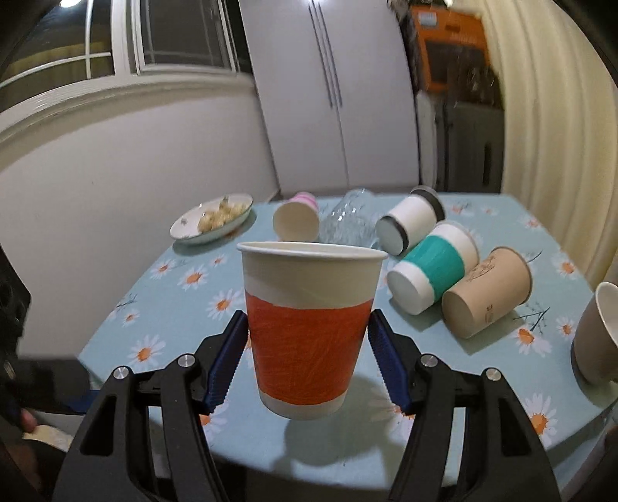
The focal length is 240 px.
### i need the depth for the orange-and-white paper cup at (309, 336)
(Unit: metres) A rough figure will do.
It's about 0.09 metres away.

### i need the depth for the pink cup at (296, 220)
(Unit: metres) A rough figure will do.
It's about 0.36 metres away.

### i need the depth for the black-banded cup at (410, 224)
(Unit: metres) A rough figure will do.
It's about 0.29 metres away.

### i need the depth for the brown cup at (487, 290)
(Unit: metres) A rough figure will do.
It's about 0.16 metres away.

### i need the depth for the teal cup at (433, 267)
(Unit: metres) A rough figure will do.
It's about 0.20 metres away.

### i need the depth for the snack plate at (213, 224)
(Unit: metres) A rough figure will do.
It's about 0.45 metres away.

